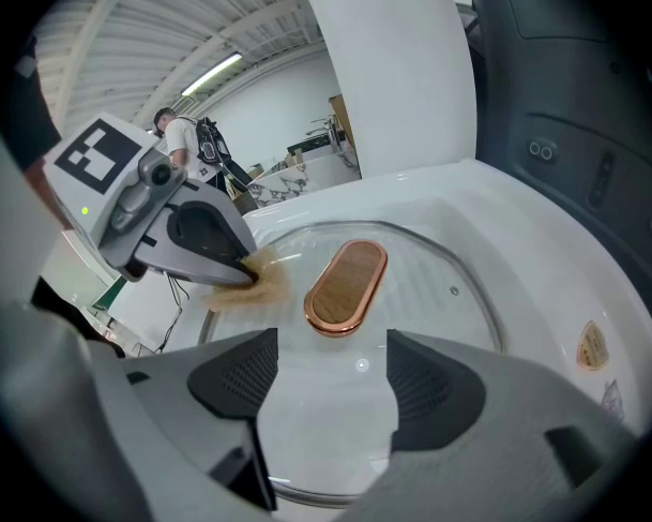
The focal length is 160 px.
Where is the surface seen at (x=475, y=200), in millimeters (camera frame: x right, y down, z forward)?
(206, -80, 163)

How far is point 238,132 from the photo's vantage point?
297.1 cm

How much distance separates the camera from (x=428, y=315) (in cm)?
14.8

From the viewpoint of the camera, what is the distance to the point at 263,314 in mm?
196

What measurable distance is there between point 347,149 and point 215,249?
580mm

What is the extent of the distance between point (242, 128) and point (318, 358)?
470.4 cm

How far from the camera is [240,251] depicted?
0.451ft

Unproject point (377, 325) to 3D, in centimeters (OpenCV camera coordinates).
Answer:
(5.3, 6.7, 15.7)

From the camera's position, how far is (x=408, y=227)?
23.5 centimetres

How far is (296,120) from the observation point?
278.7 cm

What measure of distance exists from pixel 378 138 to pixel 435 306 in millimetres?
425

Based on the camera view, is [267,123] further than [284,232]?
Yes

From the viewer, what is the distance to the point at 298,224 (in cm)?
26.4

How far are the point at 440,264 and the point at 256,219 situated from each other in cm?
32.5

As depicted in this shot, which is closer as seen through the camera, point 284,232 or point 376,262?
point 376,262

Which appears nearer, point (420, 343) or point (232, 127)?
point (420, 343)

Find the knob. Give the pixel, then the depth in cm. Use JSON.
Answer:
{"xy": [347, 286], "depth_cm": 9.7}

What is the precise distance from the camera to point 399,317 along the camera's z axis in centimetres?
15.6
